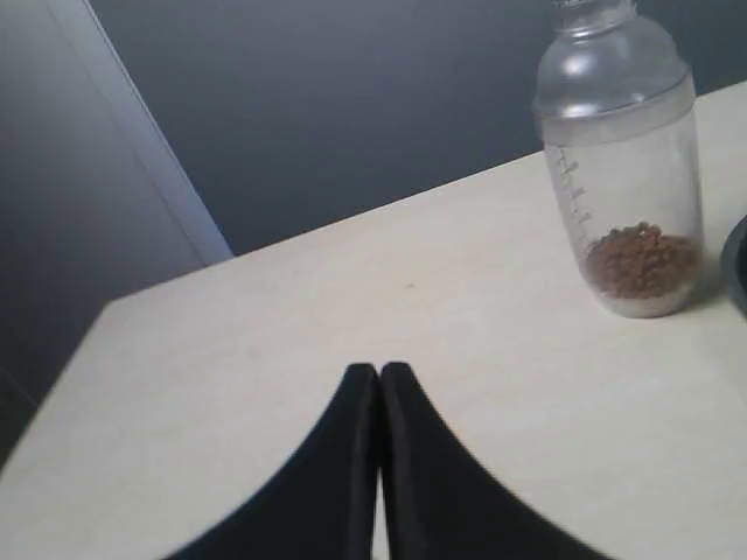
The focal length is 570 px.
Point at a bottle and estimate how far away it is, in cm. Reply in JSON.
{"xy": [615, 92], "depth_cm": 31.1}
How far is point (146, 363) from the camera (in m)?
0.591
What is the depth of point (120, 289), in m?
1.151
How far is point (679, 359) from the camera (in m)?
0.350
